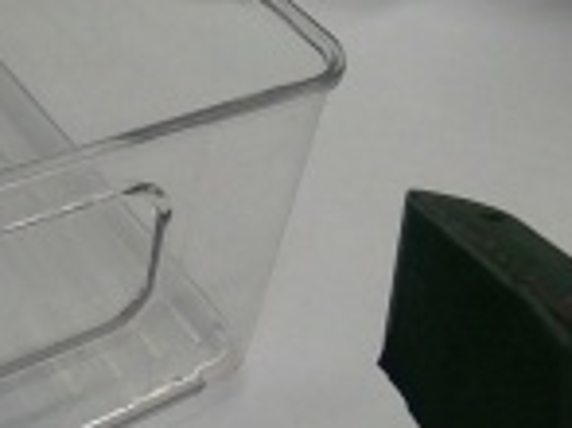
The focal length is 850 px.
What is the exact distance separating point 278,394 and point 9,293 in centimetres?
6.7

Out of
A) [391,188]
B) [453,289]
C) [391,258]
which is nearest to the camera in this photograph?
[453,289]

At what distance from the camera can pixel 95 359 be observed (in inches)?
7.17

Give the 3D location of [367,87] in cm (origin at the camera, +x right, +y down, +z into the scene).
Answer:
(2.5, -4.0, 29.0)

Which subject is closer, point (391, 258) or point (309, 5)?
point (391, 258)

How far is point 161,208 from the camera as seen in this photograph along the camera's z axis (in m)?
0.133

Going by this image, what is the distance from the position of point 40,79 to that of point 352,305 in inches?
4.70

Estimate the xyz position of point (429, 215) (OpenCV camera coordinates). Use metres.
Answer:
(0.016, 0.001, 0.104)

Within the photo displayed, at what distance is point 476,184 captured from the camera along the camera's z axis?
0.263 meters

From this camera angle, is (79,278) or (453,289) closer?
(453,289)

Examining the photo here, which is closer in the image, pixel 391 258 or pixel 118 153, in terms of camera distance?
pixel 118 153

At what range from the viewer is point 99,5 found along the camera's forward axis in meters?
0.287

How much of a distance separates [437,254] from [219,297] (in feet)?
0.239

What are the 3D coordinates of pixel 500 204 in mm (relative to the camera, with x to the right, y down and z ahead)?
(60, -2, 259)

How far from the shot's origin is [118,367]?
182 mm

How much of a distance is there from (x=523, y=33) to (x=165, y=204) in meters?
0.238

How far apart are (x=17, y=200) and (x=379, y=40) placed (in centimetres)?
21.8

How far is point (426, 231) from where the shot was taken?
10.4 cm

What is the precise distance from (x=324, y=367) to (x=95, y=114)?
10.5 centimetres

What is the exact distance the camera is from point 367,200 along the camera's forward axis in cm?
24.7

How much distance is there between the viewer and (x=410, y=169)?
26.3 centimetres

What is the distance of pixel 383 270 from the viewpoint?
0.227 meters

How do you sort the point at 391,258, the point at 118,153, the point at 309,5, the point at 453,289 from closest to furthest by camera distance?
the point at 453,289 → the point at 118,153 → the point at 391,258 → the point at 309,5
